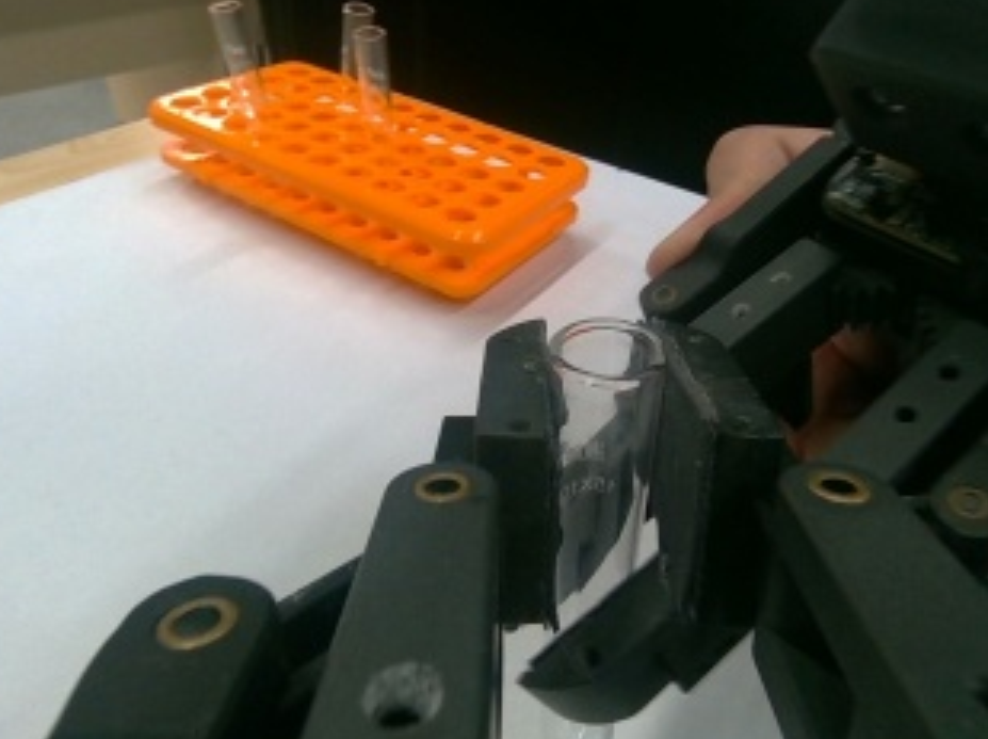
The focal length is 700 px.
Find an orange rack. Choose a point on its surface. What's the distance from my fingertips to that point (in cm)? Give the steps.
Where the fingertips would meet: at (590, 410), depth ≈ 11.2 cm
Orange rack: at (436, 193), depth ≈ 35.3 cm
Forward = object depth - fingertip depth = 35.3 - 11.2 = 24.1 cm
Right of the fingertips ≈ -5.5 cm
Down from the fingertips ≈ -9.6 cm
Straight-line distance = √(forward² + right² + down²) = √(24.1² + (-5.5)² + (-9.6)²) = 26.5 cm
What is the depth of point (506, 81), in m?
1.216
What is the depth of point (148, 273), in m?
0.357
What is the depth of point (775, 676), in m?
0.077
